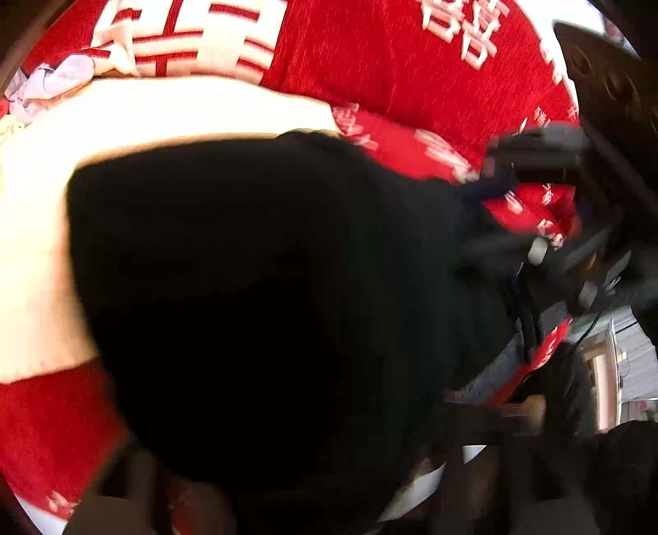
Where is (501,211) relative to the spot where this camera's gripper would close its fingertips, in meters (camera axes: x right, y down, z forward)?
(0.384, -0.187, 0.334)

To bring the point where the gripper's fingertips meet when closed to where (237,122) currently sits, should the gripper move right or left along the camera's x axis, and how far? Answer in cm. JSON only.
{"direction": "left", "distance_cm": 10.3}

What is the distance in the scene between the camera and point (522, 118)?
1.557 feet

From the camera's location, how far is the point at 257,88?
1.006ft

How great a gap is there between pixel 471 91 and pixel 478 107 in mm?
56

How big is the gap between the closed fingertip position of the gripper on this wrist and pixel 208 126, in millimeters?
243

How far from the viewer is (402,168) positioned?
342 mm

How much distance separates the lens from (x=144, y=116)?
17.4 cm

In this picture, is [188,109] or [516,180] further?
[188,109]

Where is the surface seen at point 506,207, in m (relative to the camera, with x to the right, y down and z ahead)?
(0.433, -0.178, 0.503)

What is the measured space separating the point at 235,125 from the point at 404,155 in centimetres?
27.1

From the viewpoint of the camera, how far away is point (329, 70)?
335 mm

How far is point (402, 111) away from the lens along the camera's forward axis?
43.9 cm

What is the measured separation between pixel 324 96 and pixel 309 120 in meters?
0.132

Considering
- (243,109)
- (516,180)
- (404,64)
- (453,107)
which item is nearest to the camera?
(516,180)

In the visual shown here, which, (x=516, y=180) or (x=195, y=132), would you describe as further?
(x=195, y=132)

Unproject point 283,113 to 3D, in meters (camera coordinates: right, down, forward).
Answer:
(-0.062, -0.222, 0.286)

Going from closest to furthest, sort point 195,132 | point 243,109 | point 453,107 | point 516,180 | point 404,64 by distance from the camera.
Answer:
point 516,180, point 195,132, point 243,109, point 404,64, point 453,107

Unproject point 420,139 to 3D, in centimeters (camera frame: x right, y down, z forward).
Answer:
(19.5, -30.0, 46.6)

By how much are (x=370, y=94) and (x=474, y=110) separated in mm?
286

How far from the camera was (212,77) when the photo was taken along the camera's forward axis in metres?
0.273

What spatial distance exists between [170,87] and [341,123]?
269 mm

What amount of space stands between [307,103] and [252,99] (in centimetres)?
10.4

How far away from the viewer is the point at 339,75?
1.139 feet

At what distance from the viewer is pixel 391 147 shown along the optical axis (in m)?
0.371

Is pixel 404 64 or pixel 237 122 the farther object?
pixel 404 64
